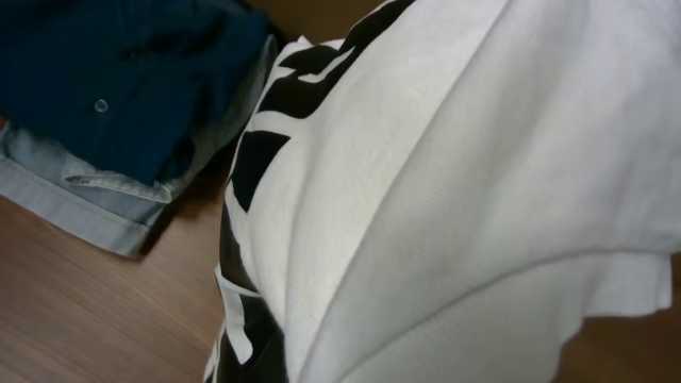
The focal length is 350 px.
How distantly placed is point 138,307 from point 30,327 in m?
0.09

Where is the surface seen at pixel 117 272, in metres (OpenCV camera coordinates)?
(-0.233, 0.084, 0.356)

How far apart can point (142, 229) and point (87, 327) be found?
105 mm

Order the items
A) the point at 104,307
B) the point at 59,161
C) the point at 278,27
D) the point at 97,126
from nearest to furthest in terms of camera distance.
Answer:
1. the point at 97,126
2. the point at 104,307
3. the point at 59,161
4. the point at 278,27

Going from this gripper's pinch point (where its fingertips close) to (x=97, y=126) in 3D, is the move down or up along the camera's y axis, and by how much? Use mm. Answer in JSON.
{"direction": "up", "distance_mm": 95}

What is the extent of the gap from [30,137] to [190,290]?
24.0cm

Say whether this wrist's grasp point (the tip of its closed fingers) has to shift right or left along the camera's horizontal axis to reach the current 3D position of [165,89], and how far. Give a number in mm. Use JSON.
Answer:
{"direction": "left", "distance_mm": 172}

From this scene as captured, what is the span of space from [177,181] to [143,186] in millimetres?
40

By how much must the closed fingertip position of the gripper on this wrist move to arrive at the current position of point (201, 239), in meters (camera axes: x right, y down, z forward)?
(-0.155, 0.020, 0.289)

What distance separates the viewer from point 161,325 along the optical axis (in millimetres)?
346

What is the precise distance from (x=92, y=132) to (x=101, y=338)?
0.20m

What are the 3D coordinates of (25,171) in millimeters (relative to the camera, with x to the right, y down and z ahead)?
(-333, -21, 359)

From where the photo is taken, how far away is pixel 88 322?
13.20 inches

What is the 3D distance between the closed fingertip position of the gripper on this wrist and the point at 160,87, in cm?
32.9

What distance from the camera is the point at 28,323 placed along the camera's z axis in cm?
32.7

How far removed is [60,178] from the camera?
361mm

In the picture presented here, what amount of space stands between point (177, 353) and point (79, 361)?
0.09 metres

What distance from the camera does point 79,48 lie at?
0.33 m

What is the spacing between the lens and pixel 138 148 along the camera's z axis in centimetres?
32.5

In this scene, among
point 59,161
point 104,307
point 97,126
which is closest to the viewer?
point 97,126

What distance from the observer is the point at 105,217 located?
34.8 cm

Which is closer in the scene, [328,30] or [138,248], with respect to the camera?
[138,248]

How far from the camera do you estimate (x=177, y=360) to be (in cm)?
33.7

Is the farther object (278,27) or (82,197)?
(278,27)

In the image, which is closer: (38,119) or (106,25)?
(38,119)

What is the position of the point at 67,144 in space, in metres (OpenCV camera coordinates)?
(-0.258, -0.045, 0.322)

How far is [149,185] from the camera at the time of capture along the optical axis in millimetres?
336
